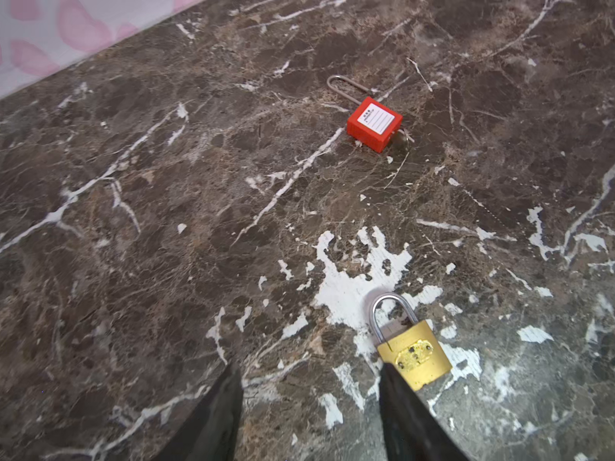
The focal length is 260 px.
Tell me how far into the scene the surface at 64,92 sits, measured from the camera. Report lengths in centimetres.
33.5 cm.

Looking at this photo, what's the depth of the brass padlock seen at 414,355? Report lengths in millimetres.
206 mm.

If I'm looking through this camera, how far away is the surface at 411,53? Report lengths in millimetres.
324 mm.

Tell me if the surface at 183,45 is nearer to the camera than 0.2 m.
No.

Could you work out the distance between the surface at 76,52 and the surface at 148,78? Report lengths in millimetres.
127 mm.

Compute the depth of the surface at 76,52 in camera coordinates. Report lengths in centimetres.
35.8 cm.

